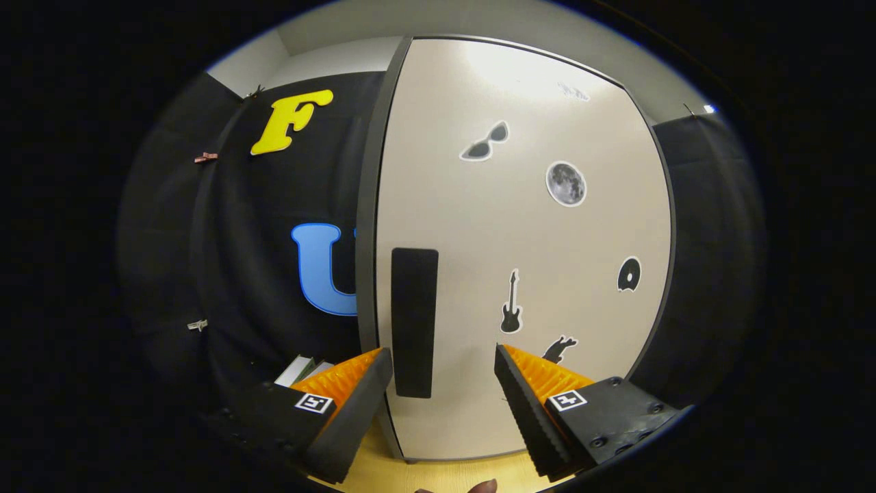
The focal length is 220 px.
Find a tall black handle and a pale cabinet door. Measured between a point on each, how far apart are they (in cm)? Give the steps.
Tall black handle: pixel (414, 322), depth ≈ 16.9 cm
Pale cabinet door: pixel (527, 274), depth ≈ 17.4 cm
Offset in the image plane ≈ 10.1 cm
Depth offset = 17.4 − 16.9 = 0.5 cm
Straight-line distance = √(offset in the image plane² + depth offset²) = √(10.1² + 0.5²) = 10.1 cm
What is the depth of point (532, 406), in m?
0.070
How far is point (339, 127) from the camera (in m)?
0.564
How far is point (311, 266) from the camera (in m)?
0.570
